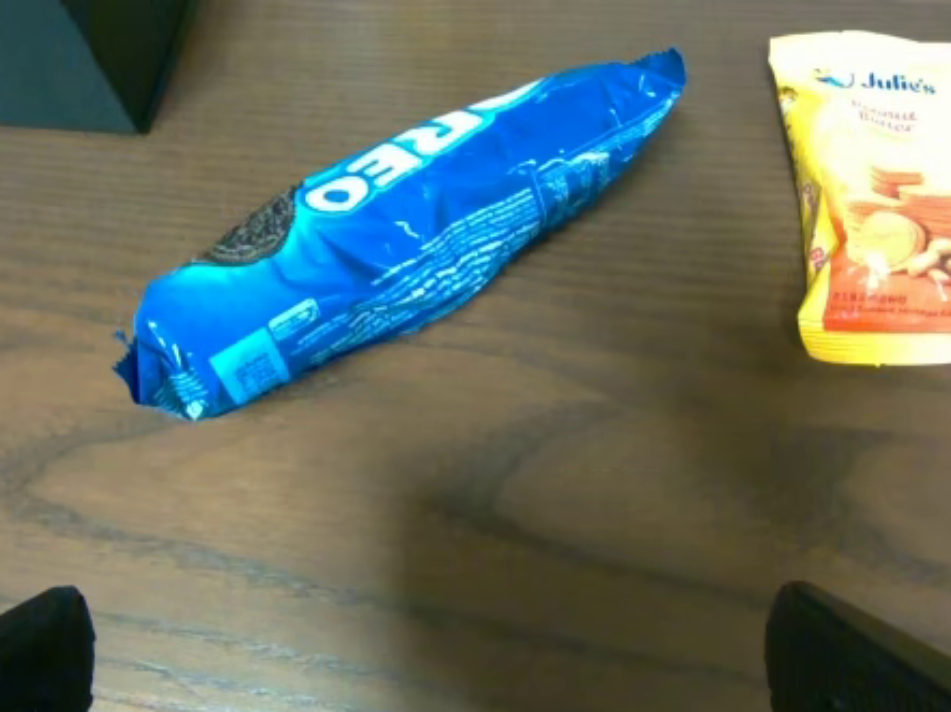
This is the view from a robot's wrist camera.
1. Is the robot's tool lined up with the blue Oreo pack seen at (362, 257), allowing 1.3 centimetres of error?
no
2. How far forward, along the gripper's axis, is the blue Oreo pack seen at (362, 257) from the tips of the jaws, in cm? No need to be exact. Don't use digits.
twelve centimetres
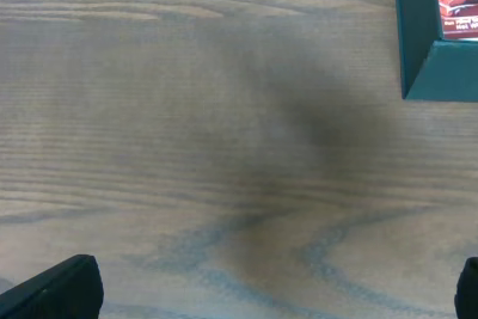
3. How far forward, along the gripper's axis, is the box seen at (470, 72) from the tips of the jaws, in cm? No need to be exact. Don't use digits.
twenty centimetres
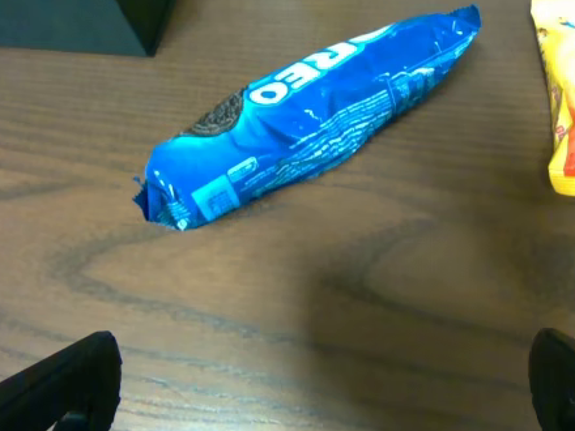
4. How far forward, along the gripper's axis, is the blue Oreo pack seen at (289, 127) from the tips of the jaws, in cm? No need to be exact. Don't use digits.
twelve centimetres
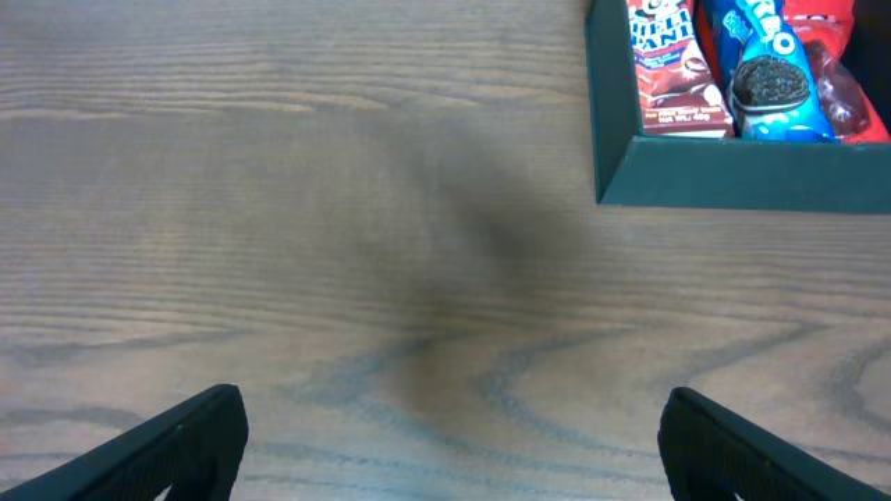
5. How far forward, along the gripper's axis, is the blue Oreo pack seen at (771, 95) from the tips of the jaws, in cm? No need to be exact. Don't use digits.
twenty-one centimetres
